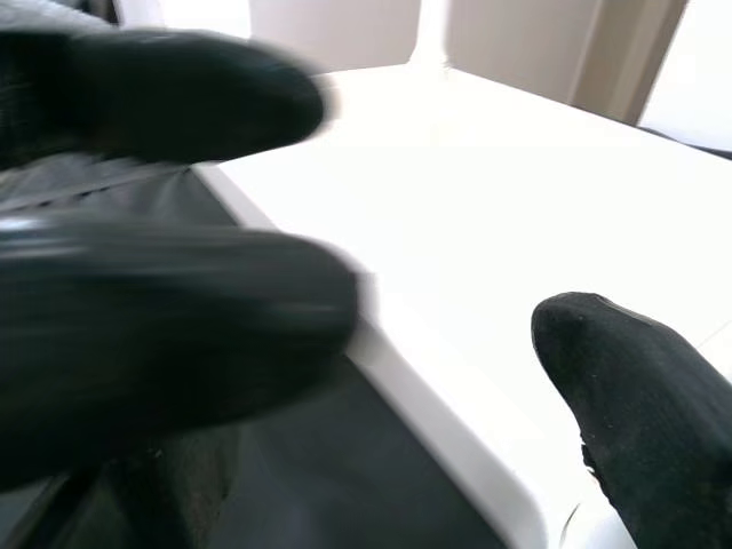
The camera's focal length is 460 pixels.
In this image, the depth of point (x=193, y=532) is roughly 67 millimeters.
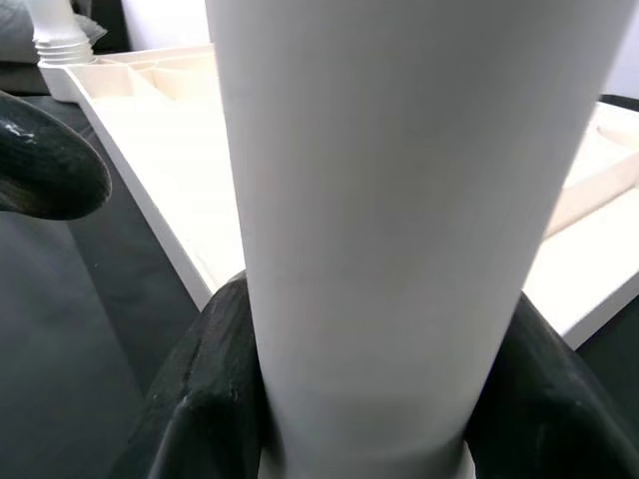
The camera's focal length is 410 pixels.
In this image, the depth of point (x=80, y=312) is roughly 181 millimeters.
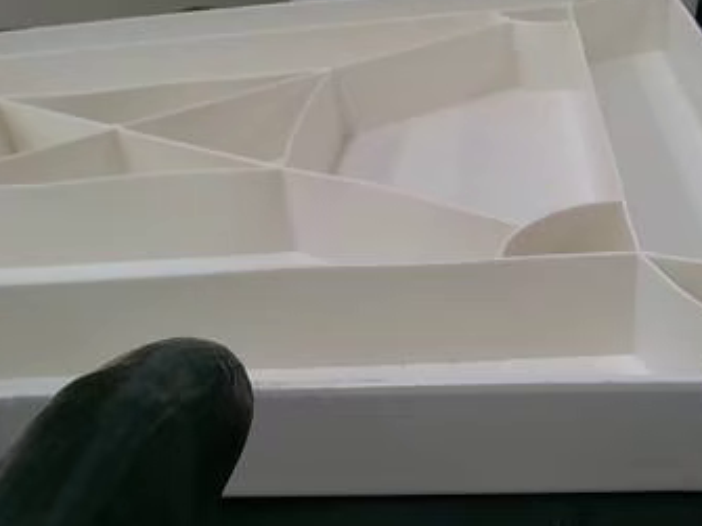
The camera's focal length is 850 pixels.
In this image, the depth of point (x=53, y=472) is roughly 66 millimeters.
